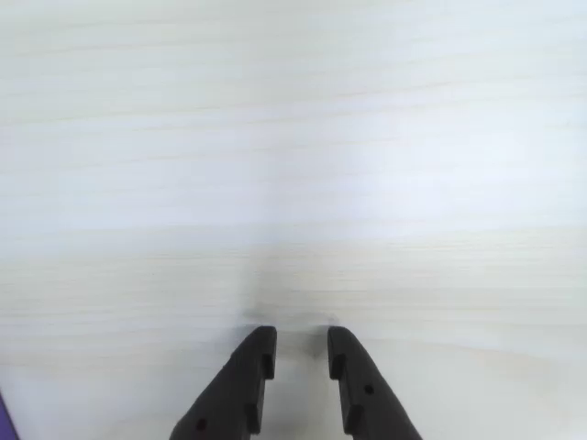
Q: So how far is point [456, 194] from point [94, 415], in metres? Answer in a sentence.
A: In the real scene, point [456, 194] and point [94, 415] are separated by 0.177 metres, point to point.
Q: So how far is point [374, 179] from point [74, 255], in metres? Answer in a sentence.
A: In the real scene, point [374, 179] and point [74, 255] are separated by 0.128 metres, point to point.
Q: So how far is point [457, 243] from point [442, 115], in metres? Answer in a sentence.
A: In the real scene, point [457, 243] and point [442, 115] are separated by 0.049 metres, point to point.
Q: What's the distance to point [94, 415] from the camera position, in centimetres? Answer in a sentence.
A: The camera is separated from point [94, 415] by 13.9 centimetres.
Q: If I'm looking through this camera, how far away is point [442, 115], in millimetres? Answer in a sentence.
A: The depth of point [442, 115] is 123 millimetres.
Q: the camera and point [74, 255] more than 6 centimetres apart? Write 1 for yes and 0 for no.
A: 1
